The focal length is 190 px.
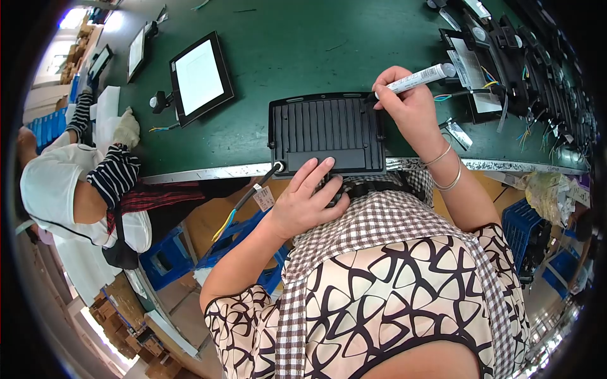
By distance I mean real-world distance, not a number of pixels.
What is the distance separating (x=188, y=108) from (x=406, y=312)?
460mm

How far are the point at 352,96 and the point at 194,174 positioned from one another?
0.351 metres

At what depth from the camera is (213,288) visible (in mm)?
287

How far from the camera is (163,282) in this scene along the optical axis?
1119mm

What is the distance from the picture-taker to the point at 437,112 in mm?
272

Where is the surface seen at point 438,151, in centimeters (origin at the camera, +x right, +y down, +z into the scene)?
(16.3, -4.8, 20.4)

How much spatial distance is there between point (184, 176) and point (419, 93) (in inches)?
18.32

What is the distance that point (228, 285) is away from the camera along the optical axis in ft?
0.930

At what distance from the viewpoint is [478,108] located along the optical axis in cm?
21.9

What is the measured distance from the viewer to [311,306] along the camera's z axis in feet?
0.511

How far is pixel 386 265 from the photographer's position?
6.30 inches

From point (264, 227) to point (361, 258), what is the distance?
0.189 meters

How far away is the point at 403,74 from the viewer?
0.179m

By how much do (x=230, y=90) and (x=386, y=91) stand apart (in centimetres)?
26.2

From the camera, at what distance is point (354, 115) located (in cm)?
27.8

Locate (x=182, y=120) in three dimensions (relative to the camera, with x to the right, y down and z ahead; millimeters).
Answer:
(-253, -138, 308)

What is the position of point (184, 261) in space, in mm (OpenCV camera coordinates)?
(-1103, 638, 1365)

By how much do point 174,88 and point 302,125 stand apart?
297 millimetres
